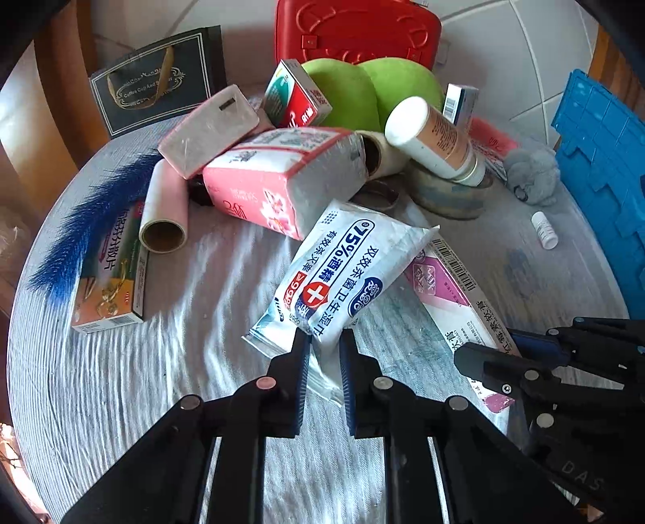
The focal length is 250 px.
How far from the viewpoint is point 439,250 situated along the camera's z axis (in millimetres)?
126

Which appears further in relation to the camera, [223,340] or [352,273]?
[223,340]

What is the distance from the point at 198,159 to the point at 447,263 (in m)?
0.21

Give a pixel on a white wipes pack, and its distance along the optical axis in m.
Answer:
(343, 274), 0.112 m

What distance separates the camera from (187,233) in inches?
7.54

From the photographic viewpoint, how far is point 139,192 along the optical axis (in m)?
0.21

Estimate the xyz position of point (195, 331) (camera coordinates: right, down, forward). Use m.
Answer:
(-0.094, 0.044, 0.163)

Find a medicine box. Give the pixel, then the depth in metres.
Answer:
(108, 282), 0.158 metres

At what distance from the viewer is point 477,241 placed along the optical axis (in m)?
0.22

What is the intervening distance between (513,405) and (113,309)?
0.34 meters

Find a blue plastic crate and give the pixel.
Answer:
(600, 169)

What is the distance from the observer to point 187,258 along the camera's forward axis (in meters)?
0.20

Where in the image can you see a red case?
(355,32)

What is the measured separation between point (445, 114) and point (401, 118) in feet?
0.38

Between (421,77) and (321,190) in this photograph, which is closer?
(321,190)

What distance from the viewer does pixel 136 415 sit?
4.88 inches

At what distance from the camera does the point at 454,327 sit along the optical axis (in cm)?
12.1

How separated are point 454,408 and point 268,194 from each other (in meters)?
0.15

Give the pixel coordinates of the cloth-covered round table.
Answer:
(120,382)

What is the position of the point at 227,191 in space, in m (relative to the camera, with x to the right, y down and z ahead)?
(-0.074, -0.064, 0.179)

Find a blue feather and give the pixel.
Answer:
[76,233]

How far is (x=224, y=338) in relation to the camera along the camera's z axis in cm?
16.3

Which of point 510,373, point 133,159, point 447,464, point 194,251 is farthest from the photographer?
point 133,159
